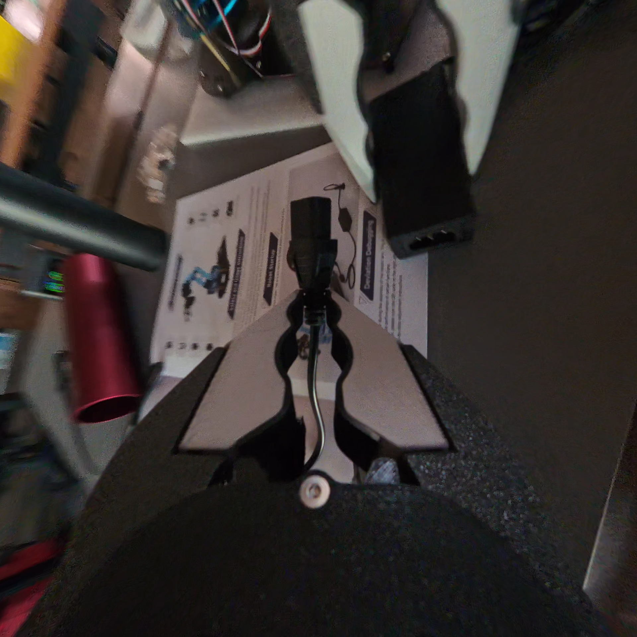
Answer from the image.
Input: What's the distance to pixel (x=71, y=504) from the camera position?
Output: 175.9 cm
Input: Say the depth of the brick at (x=422, y=162).
Output: 14.8 cm
Input: Is it the red cylinder at (x=100, y=337) or the black tube at (x=79, y=224) that's farther from the camera?
Output: The red cylinder
Input: Looking at this photo, what's the depth of pixel (x=518, y=389)?
Output: 13.7 cm
Input: Could you check if the printed instruction sheet at (x=220, y=275) is closer to the camera than 43 cm?
Output: Yep
Input: Quick one: depth of pixel (x=36, y=386)?
Output: 47.0 cm
Input: Along the viewing direction, how far away is pixel (x=432, y=310)?
Output: 16.4 cm
Input: closer to camera: pixel (x=170, y=225) or pixel (x=572, y=128)?
Output: Pixel (x=572, y=128)
